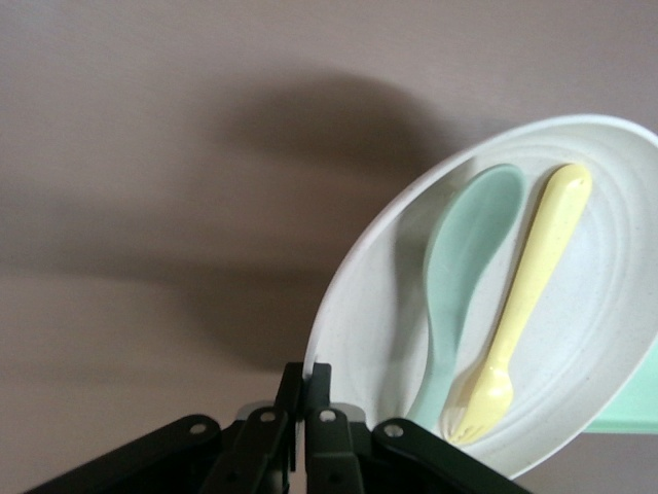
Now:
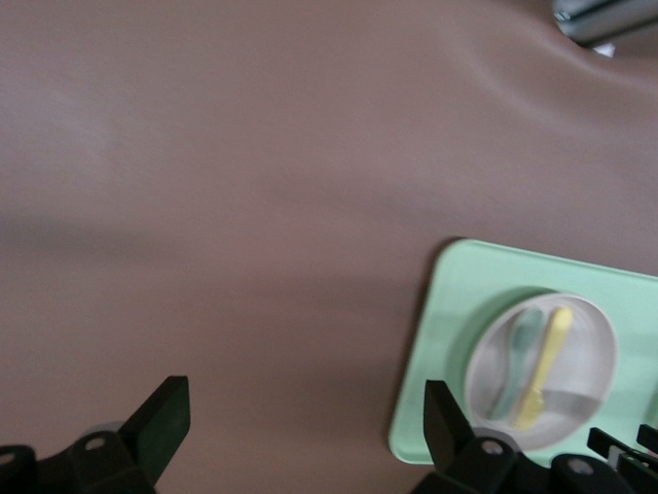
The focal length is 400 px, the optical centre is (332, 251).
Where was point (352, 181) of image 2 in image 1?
[514, 15]
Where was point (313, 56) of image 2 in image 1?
out of view
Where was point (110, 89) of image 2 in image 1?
out of view
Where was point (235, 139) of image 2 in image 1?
out of view
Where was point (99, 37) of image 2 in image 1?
out of view
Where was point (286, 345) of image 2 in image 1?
hidden
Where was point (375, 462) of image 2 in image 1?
hidden
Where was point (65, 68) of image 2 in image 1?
out of view
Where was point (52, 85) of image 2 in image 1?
out of view
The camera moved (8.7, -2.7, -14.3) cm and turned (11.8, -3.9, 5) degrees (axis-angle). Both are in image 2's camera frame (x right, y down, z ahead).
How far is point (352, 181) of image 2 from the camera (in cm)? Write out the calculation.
Same point in image 1: (514, 15)
Lens distortion: small
With the camera's turn undone = (514, 15) rotated by (-11.8, 3.9, -5) degrees = (512, 96)
Shift in x = 512 - 352 = 160 px
Pixels from centre = 512 - 332 = 180 px
Depth = (focal length * move right - pixels from centre * move ahead) / shift = (400 * 8.7 - 180 * (-14.3)) / 160 = (3480 - (-2574)) / 160 = 6054 / 160 = 37.8 cm
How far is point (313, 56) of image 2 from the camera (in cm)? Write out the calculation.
Same point in image 1: out of view, so can't triangulate
Estimated depth ≈ 34.7 cm
